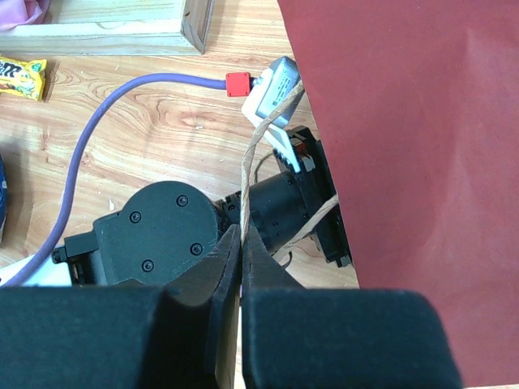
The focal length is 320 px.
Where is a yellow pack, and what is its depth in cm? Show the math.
Pixel: (22, 79)
Edge pixels: (20, 96), (23, 62)
Span in pixels = √((23 − 20)² + (96 − 62)²) = 34 px
Real span ≈ 5.1 cm
Depth = focal length × real span ÷ span in pixels = 320 × 5.1 ÷ 34 = 48.0 cm
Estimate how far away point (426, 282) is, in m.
0.166
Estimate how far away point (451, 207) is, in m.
0.161
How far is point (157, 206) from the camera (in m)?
0.171
